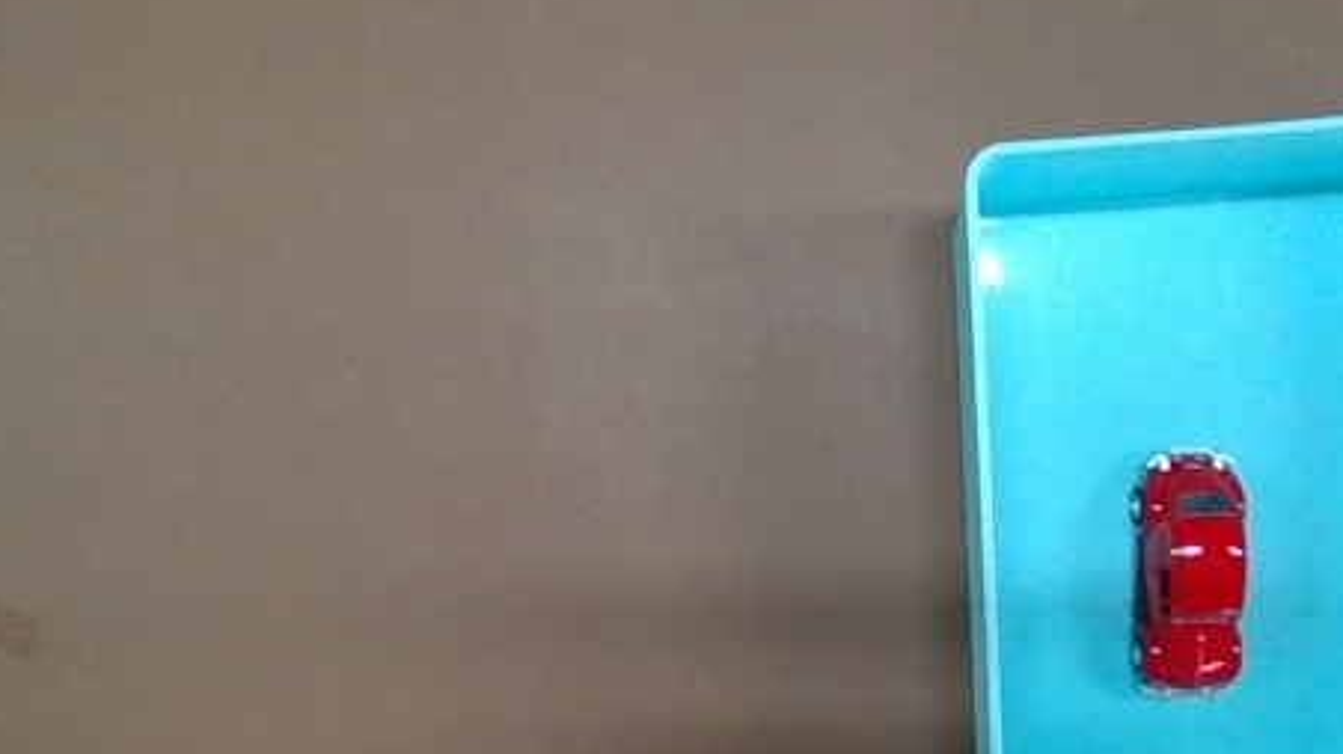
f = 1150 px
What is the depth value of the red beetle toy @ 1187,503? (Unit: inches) 20.0 in
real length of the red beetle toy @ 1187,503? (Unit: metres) 0.110 m
